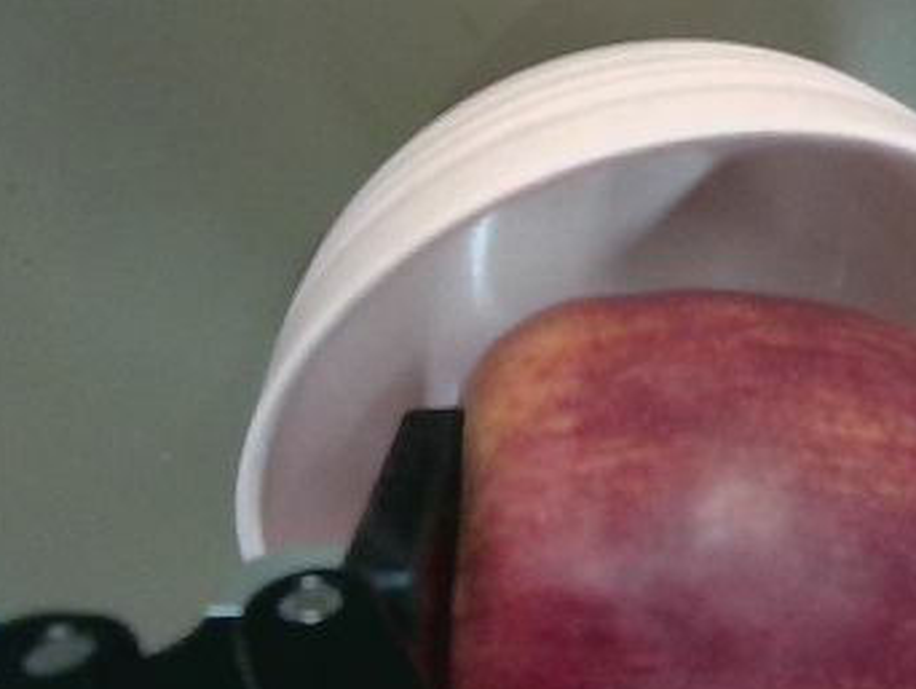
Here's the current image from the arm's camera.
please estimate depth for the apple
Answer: Approx. 11.9 centimetres.
